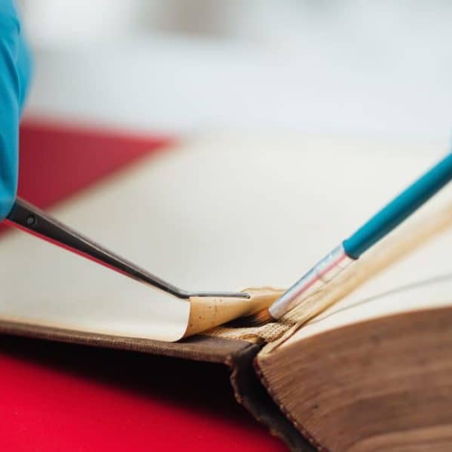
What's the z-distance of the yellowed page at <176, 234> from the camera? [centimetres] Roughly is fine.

37 centimetres.

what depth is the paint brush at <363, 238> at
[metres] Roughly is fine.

0.30 metres.

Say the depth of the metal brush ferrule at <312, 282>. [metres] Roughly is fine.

0.29 metres.

